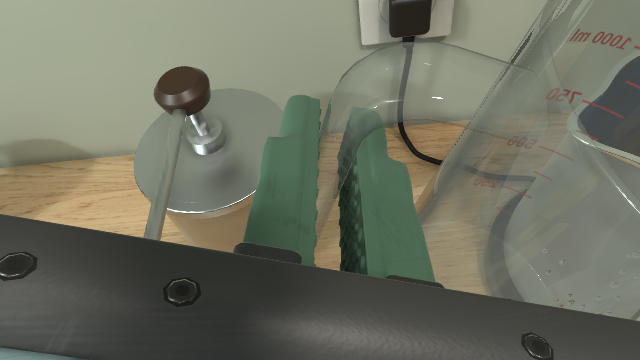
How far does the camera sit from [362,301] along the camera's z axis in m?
0.064

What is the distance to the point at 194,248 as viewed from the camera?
0.065 meters

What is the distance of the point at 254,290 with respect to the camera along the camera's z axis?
0.062 m

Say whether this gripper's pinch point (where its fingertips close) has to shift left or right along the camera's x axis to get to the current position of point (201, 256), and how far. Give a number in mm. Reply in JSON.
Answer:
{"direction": "left", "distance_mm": 20}

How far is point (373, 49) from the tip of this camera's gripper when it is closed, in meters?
0.321

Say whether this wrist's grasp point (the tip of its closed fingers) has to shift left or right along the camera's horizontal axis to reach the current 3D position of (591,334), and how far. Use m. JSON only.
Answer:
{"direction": "right", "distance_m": 0.038}

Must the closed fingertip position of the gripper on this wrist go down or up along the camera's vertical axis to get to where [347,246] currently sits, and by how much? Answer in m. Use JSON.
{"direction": "down", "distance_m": 0.034}

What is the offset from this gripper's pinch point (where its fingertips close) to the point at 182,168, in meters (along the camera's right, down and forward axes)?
(-0.108, 0.009, 0.192)

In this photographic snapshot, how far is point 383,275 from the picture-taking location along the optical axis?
3.46 inches

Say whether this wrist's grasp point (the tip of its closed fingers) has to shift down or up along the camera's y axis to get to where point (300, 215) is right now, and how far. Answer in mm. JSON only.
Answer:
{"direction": "down", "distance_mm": 25}

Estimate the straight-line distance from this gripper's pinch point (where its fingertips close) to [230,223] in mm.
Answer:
213

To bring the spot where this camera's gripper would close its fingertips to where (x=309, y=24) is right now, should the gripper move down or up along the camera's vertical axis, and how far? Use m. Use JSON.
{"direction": "up", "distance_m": 0.129}

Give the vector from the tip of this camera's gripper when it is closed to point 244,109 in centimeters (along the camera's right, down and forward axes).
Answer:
(-6.6, -4.1, 22.1)

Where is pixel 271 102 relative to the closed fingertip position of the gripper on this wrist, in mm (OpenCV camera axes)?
(-44, -47, 224)

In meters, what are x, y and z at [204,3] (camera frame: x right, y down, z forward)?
(-0.104, -0.158, 0.403)

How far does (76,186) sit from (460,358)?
58.7cm

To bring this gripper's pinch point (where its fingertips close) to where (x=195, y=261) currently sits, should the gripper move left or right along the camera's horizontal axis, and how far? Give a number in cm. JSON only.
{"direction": "left", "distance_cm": 2.1}

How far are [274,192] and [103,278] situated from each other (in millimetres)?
47

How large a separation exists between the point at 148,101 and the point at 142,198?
0.114m

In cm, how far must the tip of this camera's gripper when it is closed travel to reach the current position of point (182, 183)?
21.4
